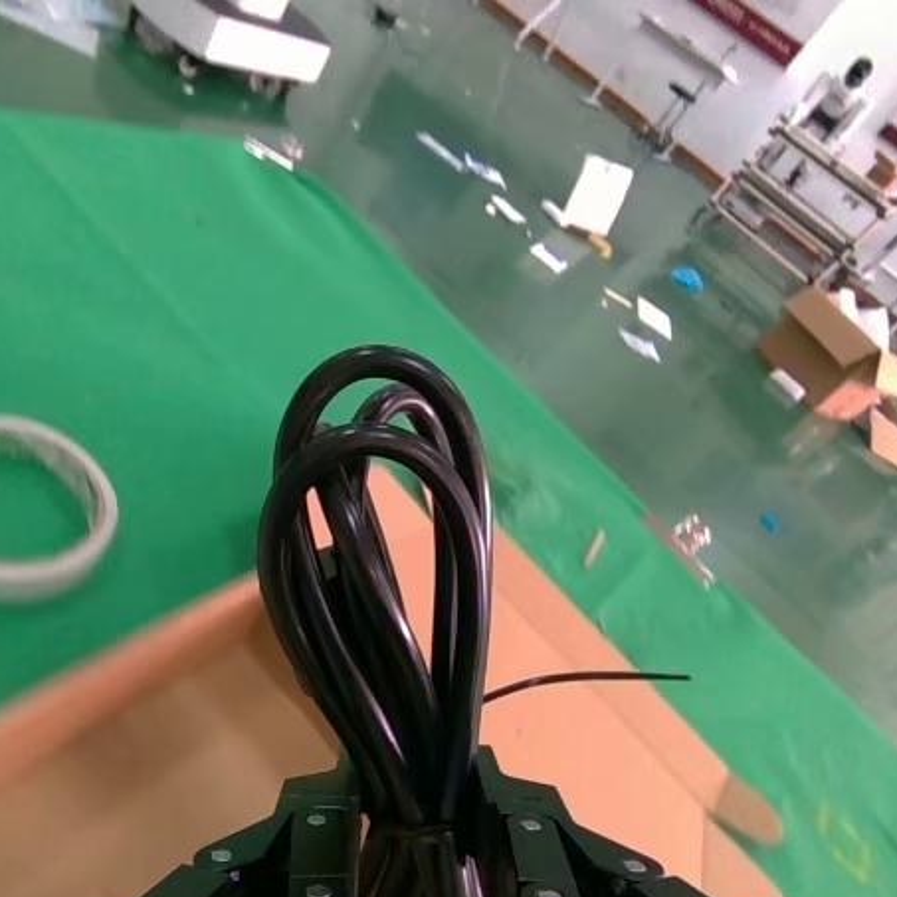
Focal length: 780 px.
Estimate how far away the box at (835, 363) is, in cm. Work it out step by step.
Real span ≈ 61.0 cm
Edges: (781, 319), (880, 401)
Apparent span = √((880 - 781)² + (401 - 319)²) = 129 px
Depth = focal length × real span / apparent span = 780 × 61.0 / 129 = 368.8 cm
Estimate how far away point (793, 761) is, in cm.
51.5
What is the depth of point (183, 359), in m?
0.477
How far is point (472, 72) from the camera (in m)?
5.229
